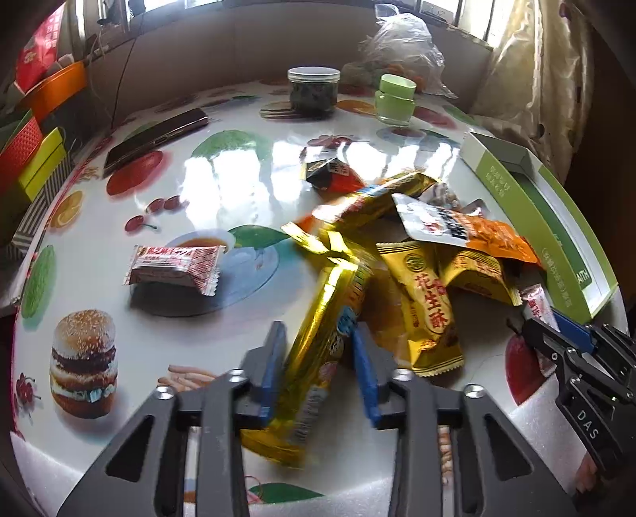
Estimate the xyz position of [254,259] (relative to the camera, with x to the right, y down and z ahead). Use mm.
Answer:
(-40, -5, 153)

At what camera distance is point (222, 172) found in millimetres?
204

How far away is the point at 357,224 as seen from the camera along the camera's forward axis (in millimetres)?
157

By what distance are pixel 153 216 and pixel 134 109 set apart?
444 millimetres

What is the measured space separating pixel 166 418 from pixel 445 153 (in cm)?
33.8

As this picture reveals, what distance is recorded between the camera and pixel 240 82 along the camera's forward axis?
0.398 m

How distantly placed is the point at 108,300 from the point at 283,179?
6.78 inches

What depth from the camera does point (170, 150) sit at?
23.3 centimetres

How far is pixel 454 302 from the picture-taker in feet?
0.468

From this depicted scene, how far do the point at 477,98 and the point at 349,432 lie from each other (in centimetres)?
86.2

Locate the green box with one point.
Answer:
(533, 199)

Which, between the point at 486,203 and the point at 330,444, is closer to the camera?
the point at 330,444

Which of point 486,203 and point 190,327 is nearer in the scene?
point 190,327

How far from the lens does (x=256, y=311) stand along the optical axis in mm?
135

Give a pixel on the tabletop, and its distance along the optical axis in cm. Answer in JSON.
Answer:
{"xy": [223, 187], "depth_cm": 19.2}

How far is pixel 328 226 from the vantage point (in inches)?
5.85

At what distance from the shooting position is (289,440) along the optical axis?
8.4 centimetres

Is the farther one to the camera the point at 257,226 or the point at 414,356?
the point at 257,226

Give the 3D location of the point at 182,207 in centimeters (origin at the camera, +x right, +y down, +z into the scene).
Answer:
(-11.2, -5.0, 17.9)

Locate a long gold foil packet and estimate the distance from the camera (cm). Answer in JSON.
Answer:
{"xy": [318, 358], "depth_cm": 10.1}

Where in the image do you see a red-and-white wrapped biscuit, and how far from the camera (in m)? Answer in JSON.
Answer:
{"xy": [175, 267], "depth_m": 0.126}
